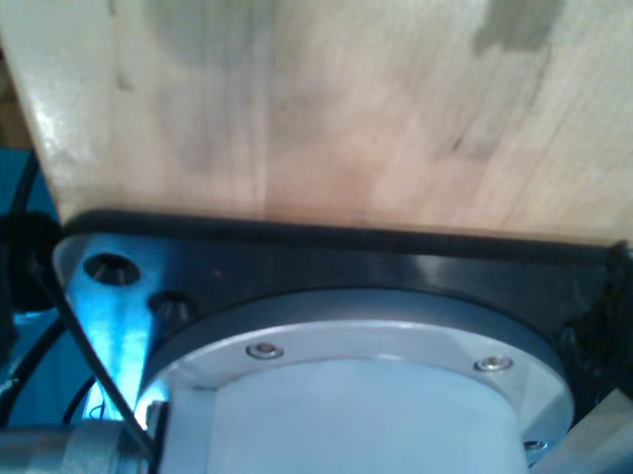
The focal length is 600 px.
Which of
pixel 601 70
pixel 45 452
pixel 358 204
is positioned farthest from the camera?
pixel 45 452

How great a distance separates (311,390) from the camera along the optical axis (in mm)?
132

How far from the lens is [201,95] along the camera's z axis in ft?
0.329

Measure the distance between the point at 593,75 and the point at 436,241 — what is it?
4.5 centimetres

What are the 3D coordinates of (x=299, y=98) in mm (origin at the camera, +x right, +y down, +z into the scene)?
(-2, -24, 101)

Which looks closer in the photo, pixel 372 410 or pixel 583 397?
pixel 372 410

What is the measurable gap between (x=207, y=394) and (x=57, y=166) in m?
0.065

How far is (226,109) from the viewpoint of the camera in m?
0.102

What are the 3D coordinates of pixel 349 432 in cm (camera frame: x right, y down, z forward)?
(0.7, 4.0, 12.5)

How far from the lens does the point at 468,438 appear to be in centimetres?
13.2

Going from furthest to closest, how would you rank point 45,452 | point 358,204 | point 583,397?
point 583,397, point 45,452, point 358,204

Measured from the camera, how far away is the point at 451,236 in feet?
0.424

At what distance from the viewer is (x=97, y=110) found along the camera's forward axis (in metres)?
0.103

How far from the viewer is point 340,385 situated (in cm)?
13.2

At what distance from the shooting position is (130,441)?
5.63 inches

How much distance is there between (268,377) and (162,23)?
0.264 feet

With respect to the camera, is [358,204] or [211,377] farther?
[211,377]

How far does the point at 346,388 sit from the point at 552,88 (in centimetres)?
7.3

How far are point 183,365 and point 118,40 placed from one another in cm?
7.8

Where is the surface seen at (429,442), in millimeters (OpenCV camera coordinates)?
(24, 42, 126)

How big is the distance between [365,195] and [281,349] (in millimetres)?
42

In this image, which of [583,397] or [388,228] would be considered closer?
[388,228]

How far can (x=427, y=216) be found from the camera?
0.408ft
